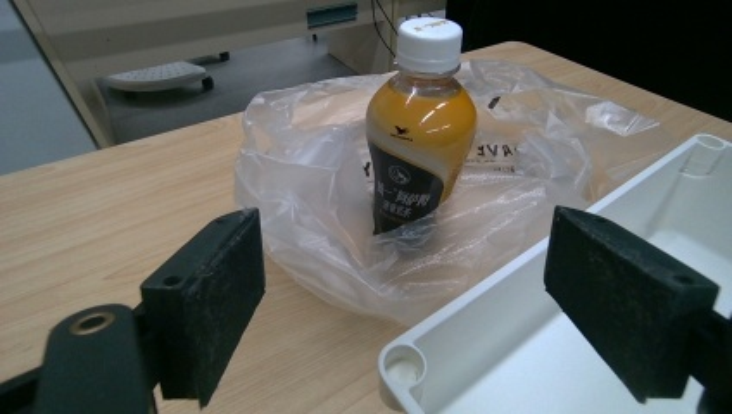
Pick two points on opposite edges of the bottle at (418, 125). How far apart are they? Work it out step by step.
Physical span ≈ 5.5 cm
Edge pixels: (366, 125), (475, 125)
Span in the image = 475 − 366 = 109 px
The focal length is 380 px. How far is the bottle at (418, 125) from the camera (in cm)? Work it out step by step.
Depth = focal length × physical span ÷ span in the image = 380 × 5.5 ÷ 109 = 19.2 cm
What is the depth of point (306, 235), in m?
0.185
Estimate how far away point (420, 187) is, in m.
0.202
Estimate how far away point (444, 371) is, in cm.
18.5
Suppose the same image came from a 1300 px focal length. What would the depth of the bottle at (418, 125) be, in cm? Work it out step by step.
Depth = focal length × physical span ÷ span in the image = 1300 × 5.5 ÷ 109 = 65.6 cm
